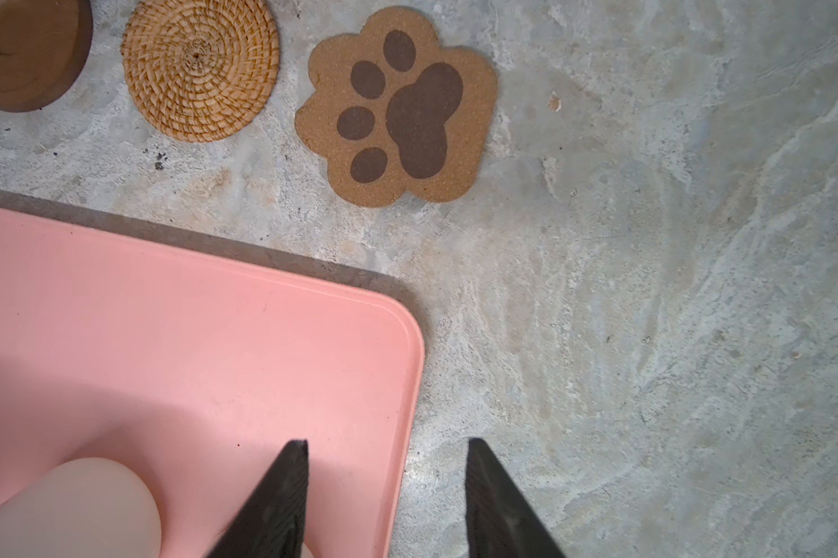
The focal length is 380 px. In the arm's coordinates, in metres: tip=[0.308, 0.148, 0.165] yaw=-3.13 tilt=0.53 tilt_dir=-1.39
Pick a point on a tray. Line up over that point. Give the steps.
Tray: pixel (90, 320)
Where the gripper would land: (395, 343)
Offset right in the image ≈ -0.209 m
Offset up in the image ≈ 0.012 m
Image right, in the arm's axes = (cos(yaw), sin(yaw)) = (cos(-3.13), sin(-3.13)) = (-1.000, -0.012)
Image up, in the arm's axes = (-sin(yaw), cos(yaw)) = (0.012, -1.000)
Move = offset right × image right + offset up × image up = -0.209 × (-1.000, -0.012) + 0.012 × (0.012, -1.000) = (0.209, -0.009) m
Target = tip + move = (0.308, 0.148) + (0.209, -0.009) = (0.517, 0.139) m
Length of the move = √(0.209² + (-0.009)²) = 0.209 m
Already lined up (within 0.02 m)? 0.209 ≥ 0.02, so no
